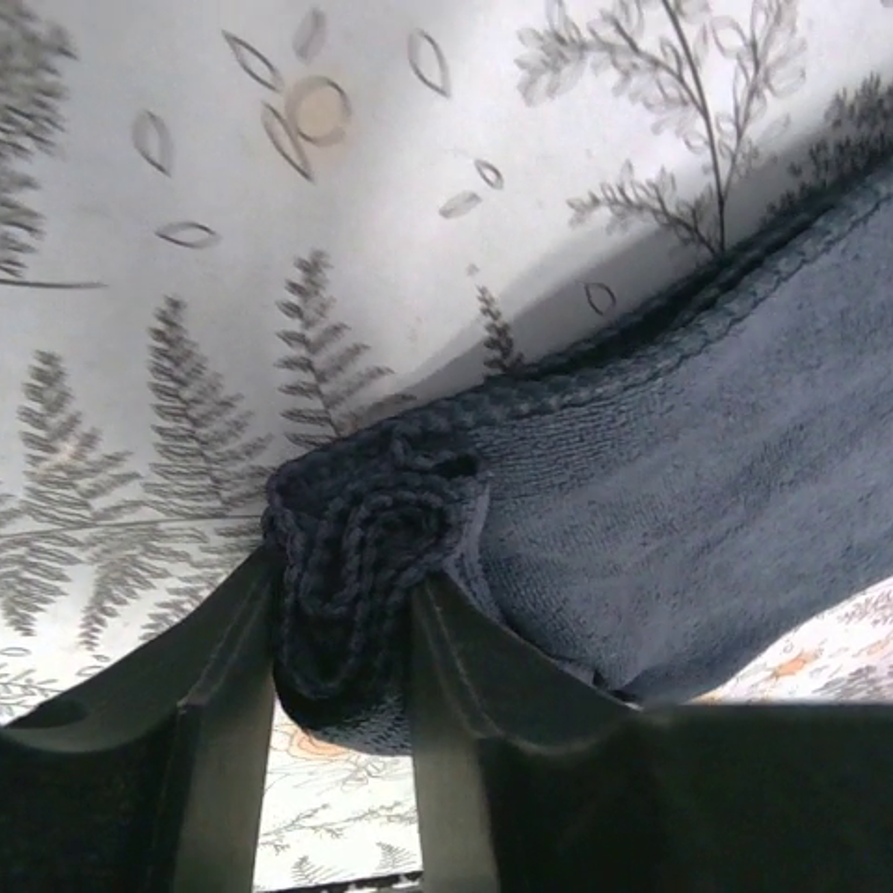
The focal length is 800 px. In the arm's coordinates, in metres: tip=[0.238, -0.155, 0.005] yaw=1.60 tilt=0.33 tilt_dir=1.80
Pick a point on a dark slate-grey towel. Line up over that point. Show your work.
Dark slate-grey towel: at (670, 488)
Where the gripper would land: (339, 559)
Error right in the image ≈ 0.067 m
Error up in the image ≈ 0.003 m
Image right, in the arm's axes = (cos(yaw), sin(yaw)) = (cos(1.60), sin(1.60)) = (-0.029, 1.000)
Image up, in the arm's axes = (-sin(yaw), cos(yaw)) = (-1.000, -0.029)
Move = error right · image right + error up · image up = 0.067 · (-0.029, 1.000) + 0.003 · (-1.000, -0.029) = (-0.005, 0.067) m
Goal = tip + move = (0.238, -0.155) + (-0.005, 0.067) = (0.233, -0.088) m
Distance to move = √((-0.005)² + 0.067²) = 0.067 m
Lined up before moving (within 0.02 m)? 0.067 ≥ 0.02, so no
